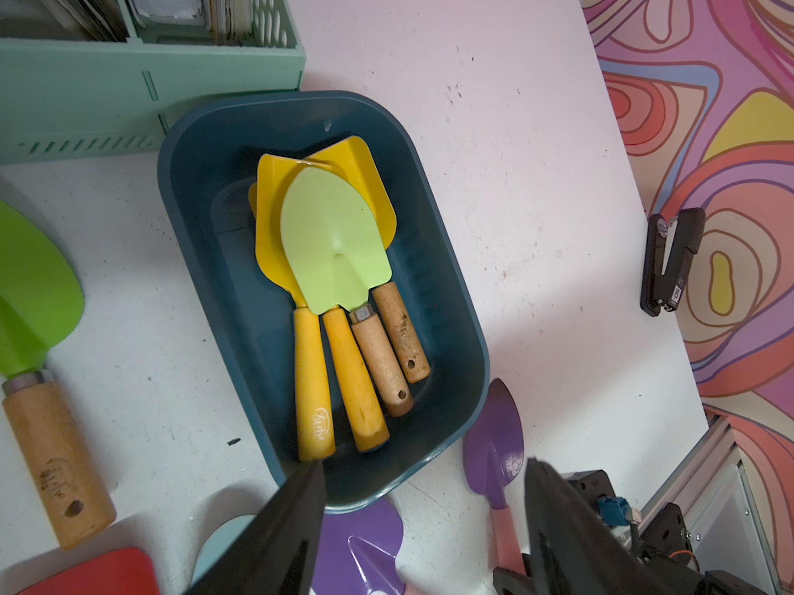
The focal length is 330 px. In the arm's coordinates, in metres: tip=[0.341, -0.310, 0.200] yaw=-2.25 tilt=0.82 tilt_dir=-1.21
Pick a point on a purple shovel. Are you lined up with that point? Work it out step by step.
Purple shovel: pixel (495, 438)
Where the gripper would land if it went straight down: (314, 414)
Error right in the picture ≈ 0.179 m
Error up in the picture ≈ -0.033 m
Picture right, in the arm's axes = (cos(yaw), sin(yaw)) = (cos(-2.25), sin(-2.25)) = (-0.628, -0.778)
Picture up, in the arm's axes = (-sin(yaw), cos(yaw)) = (0.778, -0.628)
Move = error right × picture right + error up × picture up = 0.179 × (-0.628, -0.778) + (-0.033) × (0.778, -0.628) = (-0.138, -0.119) m
New position = tip + move = (0.341, -0.310) + (-0.138, -0.119) = (0.203, -0.429) m
Length of the move = √((-0.138)² + (-0.119)²) = 0.182 m
Lined up (within 0.02 m)? 0.182 ≥ 0.02, so no
